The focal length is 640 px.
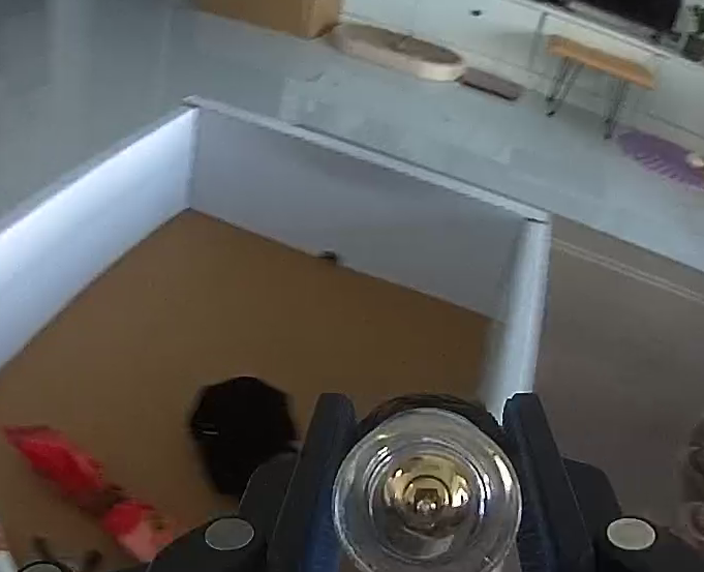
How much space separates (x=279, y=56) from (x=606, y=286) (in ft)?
7.459

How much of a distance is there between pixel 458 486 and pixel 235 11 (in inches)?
122.14

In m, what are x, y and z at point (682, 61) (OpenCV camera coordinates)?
(1.476, -1.008, 2.462)

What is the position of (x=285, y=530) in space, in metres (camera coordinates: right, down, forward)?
(-0.009, 0.033, 0.081)

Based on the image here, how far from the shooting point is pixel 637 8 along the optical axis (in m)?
2.547

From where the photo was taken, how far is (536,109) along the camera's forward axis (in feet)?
8.551

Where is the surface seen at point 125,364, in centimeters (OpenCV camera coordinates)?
(-15.4, 5.4, 41.1)

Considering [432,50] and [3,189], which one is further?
[432,50]

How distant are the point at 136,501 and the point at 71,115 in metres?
1.989

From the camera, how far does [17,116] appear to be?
6.355 ft

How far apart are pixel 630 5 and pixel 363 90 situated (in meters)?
1.362

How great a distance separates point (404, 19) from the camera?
2869 mm

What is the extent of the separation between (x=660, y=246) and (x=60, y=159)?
186.1 centimetres

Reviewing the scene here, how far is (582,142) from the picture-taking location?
7.833 feet

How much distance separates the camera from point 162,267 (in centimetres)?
49.9

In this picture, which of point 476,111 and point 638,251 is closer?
point 638,251

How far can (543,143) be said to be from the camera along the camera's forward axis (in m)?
2.291

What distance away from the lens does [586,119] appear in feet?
8.597

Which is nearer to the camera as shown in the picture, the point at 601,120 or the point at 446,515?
the point at 446,515

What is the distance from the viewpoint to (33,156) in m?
1.758

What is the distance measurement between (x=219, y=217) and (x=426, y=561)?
1.665 ft

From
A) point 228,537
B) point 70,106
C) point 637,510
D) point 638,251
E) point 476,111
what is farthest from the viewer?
point 476,111

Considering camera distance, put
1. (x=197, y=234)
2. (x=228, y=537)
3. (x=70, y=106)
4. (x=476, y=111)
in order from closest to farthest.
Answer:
1. (x=228, y=537)
2. (x=197, y=234)
3. (x=70, y=106)
4. (x=476, y=111)
